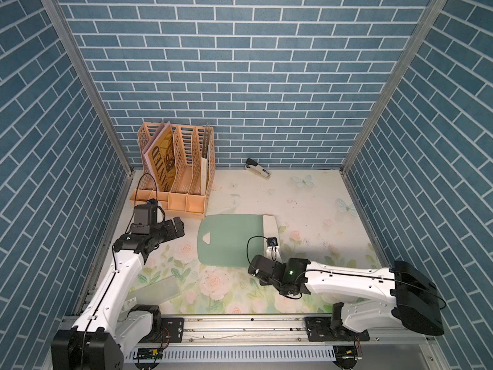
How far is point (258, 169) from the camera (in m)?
1.192
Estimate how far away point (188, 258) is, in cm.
91.9
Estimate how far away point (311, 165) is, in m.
1.273
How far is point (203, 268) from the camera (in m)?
0.887
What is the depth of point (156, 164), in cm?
93.9
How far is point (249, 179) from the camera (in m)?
1.192
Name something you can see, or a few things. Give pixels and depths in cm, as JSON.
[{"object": "peach plastic file organizer", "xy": [184, 197], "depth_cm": 99.8}, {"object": "white black stapler", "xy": [251, 165], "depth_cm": 119.7}, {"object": "white folder in organizer", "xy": [203, 159], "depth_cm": 85.2}, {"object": "brown printed magazine", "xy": [159, 154], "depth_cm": 95.4}]
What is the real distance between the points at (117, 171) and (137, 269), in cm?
78.2
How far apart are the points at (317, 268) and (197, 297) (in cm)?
47.3
